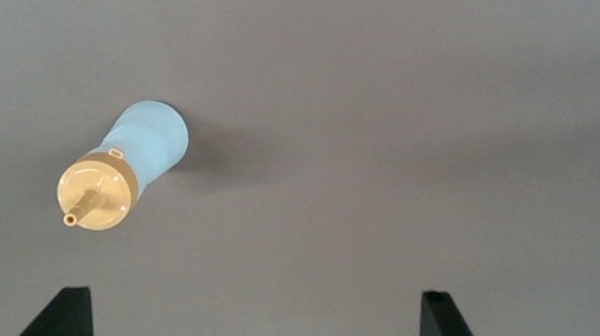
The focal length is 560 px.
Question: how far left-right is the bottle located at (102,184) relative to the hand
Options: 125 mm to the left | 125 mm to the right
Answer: 125 mm to the left

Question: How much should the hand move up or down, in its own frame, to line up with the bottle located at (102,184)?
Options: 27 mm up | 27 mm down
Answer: 27 mm down

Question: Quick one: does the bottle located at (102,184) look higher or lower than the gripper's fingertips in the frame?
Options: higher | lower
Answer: higher

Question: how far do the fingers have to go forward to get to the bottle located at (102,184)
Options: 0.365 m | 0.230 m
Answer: 0.230 m

